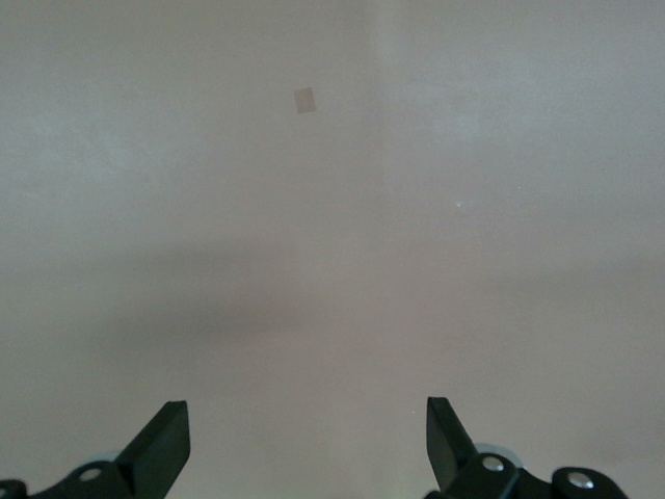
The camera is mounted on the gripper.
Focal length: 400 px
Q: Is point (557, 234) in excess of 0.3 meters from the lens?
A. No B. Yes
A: B
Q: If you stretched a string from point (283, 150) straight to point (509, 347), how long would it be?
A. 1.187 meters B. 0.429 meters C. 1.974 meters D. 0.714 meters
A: B
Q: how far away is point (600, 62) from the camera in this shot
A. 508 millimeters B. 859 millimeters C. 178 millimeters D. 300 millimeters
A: A
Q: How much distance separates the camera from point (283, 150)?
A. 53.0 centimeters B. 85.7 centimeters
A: A
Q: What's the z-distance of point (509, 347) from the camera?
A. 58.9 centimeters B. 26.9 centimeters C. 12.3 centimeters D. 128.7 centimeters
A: A
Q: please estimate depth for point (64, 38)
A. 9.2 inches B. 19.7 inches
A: B
